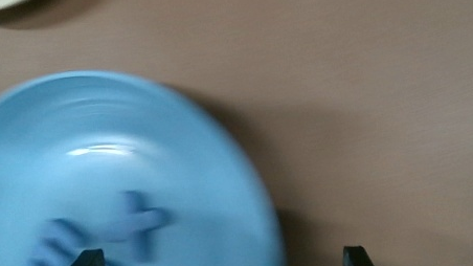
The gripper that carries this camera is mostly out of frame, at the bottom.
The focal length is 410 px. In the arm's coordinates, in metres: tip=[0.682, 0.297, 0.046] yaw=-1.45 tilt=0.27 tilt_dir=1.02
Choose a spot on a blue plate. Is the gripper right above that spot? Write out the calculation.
Blue plate: at (77, 161)
Where the gripper would land: (245, 230)
Error right in the picture ≈ -0.093 m
Error up in the picture ≈ 0.033 m
Picture right, in the arm's axes = (cos(yaw), sin(yaw)) = (cos(-1.45), sin(-1.45)) = (0.121, -0.993)
Picture up, in the arm's axes = (-sin(yaw), cos(yaw)) = (0.993, 0.121)
Move = error right × picture right + error up × picture up = -0.093 × (0.121, -0.993) + 0.033 × (0.993, 0.121) = (0.022, 0.096) m
Goal = tip + move = (0.682, 0.297) + (0.022, 0.096) = (0.704, 0.393) m
Distance to move = √(0.022² + 0.096²) = 0.098 m
Lined up (within 0.02 m)? 0.098 ≥ 0.02, so no
